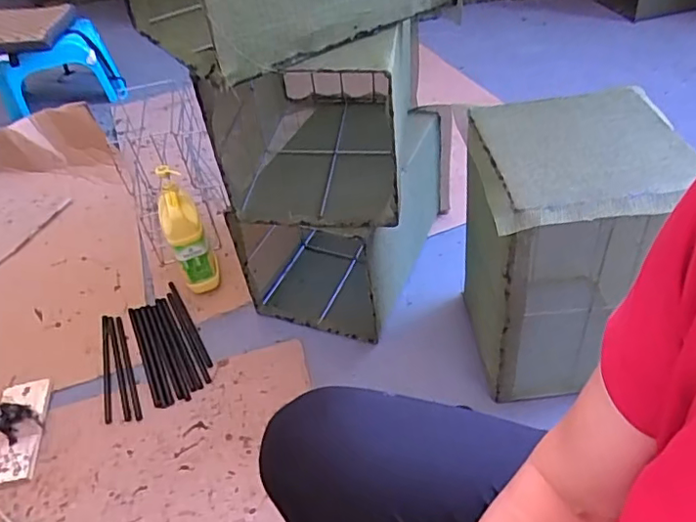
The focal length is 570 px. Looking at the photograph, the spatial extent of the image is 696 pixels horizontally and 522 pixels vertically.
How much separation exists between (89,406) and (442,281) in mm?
700

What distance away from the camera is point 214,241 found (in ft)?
4.351

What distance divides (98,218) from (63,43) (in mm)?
588

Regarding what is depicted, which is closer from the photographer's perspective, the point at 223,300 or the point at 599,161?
the point at 599,161

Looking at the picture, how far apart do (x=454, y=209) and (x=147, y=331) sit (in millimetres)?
724

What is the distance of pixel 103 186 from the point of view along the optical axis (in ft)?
4.980

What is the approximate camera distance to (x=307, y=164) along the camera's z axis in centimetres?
105.1

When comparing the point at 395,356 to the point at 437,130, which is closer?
the point at 395,356

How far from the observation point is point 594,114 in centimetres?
82.9

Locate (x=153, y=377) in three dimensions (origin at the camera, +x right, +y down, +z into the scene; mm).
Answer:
(-359, 217, 1082)

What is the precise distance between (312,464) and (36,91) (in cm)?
197.6

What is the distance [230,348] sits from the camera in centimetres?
110.6

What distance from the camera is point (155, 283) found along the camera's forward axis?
1.246 m

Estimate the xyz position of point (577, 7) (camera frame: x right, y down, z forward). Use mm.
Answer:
(879, -973, 2109)

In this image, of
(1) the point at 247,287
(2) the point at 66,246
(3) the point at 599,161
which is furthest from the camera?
(2) the point at 66,246

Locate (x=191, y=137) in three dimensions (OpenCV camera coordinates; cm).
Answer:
(-36.9, -29.3, 137.3)

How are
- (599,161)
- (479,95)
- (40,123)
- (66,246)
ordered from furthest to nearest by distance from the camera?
(479,95) → (40,123) → (66,246) → (599,161)

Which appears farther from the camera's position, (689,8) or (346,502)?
(689,8)

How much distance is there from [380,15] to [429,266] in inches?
21.64

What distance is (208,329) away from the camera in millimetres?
1143

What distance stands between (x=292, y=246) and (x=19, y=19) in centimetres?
111.1

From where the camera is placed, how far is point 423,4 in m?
0.835

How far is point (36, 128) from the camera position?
1.554 m
